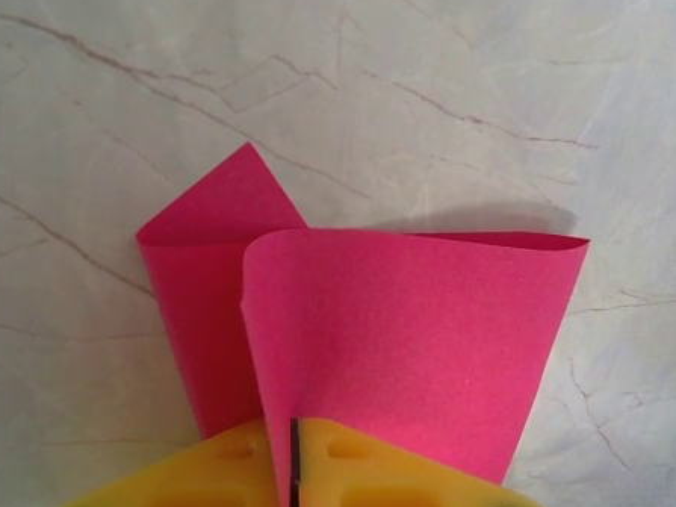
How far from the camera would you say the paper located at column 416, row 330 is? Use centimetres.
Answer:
Approximately 9.5 centimetres.
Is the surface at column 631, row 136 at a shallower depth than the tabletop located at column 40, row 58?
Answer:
No.
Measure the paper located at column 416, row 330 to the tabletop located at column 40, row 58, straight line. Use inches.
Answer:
Approximately 2.6 inches.
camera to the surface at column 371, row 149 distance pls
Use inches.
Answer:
Approximately 3.1 inches.
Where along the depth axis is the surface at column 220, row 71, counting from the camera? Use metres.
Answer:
Approximately 0.065 metres.
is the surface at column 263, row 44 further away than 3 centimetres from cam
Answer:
Yes.
